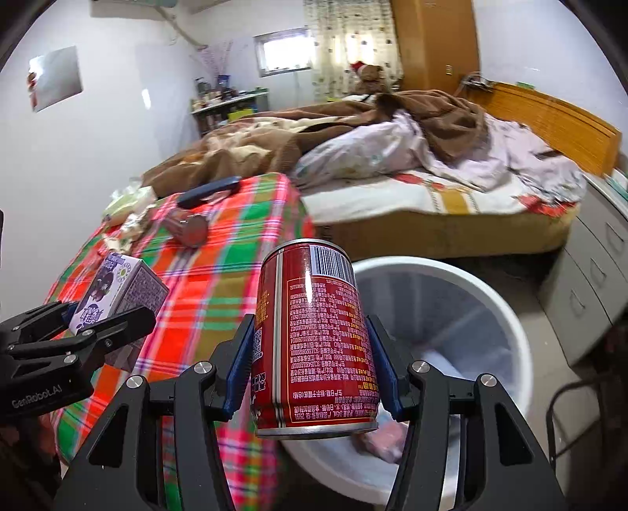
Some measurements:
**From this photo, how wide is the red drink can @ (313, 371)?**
around 4.6 cm

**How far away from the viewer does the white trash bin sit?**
around 26.4 cm

